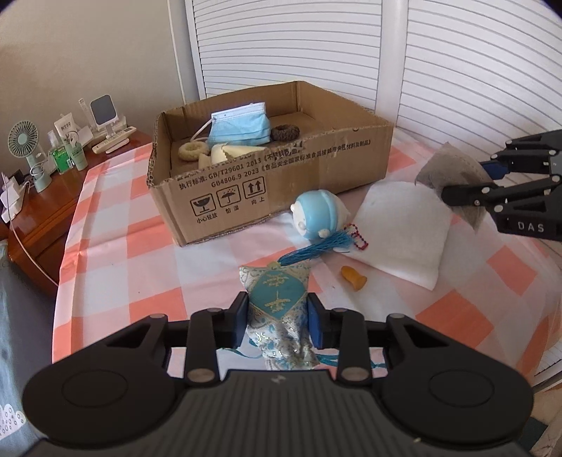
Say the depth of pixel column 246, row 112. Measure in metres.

0.33 metres

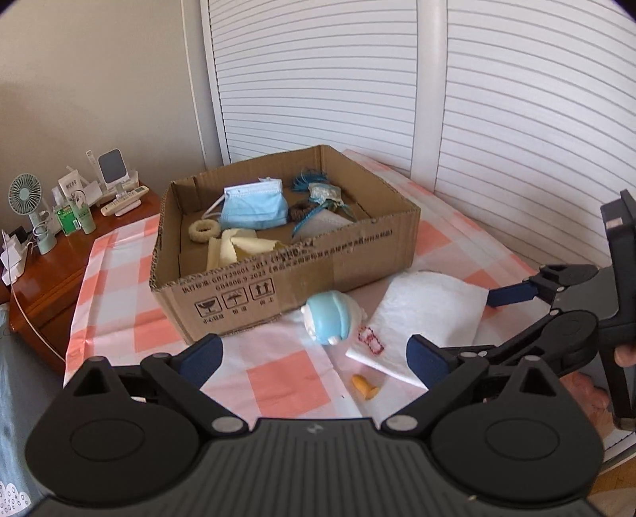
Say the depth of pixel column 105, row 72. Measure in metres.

0.58 metres

